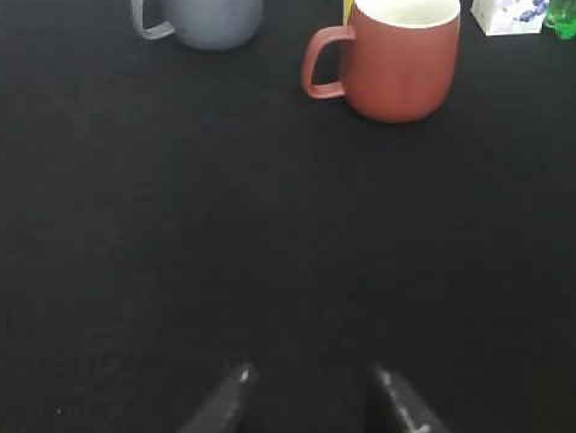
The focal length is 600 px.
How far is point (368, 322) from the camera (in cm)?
34.3
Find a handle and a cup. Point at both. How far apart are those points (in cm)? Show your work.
Handle: at (340, 32), depth ≈ 43.7 cm
Cup: at (400, 37), depth ≈ 41.9 cm
Difference across the image ≈ 4.1 cm
Depth difference = 43.7 - 41.9 = 1.8 cm
Straight-line distance = √(difference across the image² + depth difference²) = √(4.1² + 1.8²) = 4.5 cm
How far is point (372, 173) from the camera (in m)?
0.43
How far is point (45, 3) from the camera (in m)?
0.58
